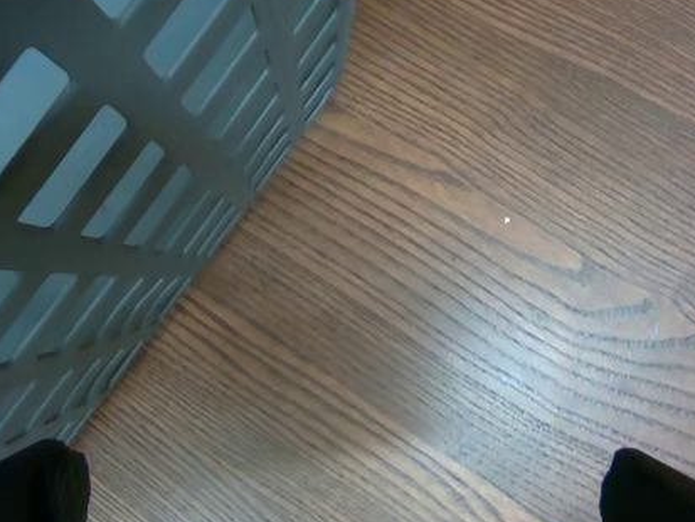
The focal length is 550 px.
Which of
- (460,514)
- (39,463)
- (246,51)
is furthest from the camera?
(460,514)

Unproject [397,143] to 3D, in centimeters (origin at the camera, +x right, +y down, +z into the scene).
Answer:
(2.6, -6.1, 29.0)

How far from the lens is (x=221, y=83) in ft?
0.501

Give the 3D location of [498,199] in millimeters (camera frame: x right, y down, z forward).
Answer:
(78, -32, 285)

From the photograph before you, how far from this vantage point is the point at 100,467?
0.922 feet

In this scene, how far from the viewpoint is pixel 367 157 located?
29.0cm

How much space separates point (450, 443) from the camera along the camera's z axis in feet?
0.901

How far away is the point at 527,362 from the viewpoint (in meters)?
0.277

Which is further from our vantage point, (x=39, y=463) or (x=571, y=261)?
(x=571, y=261)

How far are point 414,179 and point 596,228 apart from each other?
0.315 feet

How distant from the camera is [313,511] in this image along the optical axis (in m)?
0.274

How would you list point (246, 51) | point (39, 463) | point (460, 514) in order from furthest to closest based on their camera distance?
point (460, 514)
point (246, 51)
point (39, 463)

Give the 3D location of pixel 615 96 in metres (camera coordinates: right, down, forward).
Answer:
(0.139, -0.085, 0.288)

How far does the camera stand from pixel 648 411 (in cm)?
27.2

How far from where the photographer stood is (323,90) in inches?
10.47

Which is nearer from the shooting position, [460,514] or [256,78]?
[256,78]

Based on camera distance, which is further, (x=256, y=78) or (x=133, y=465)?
(x=133, y=465)

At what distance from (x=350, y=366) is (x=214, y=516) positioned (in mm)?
105

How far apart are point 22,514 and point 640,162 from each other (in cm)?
29.9

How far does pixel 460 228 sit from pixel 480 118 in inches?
2.31

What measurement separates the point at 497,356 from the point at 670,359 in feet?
0.284

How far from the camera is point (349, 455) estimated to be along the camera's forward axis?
0.276 m

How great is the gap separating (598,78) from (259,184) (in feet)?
0.604
